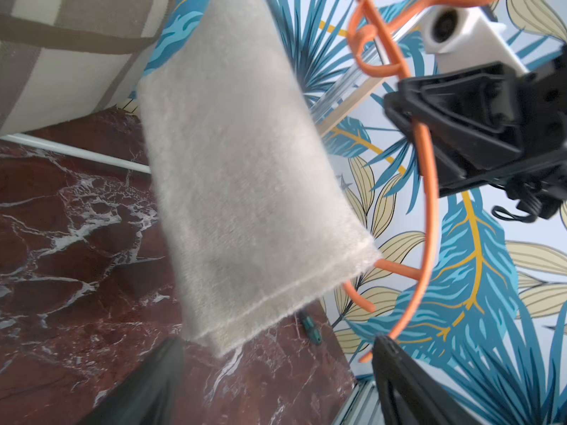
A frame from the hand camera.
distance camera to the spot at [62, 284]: 27.6 centimetres
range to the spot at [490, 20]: 19.0 centimetres
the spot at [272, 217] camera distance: 17.8 centimetres
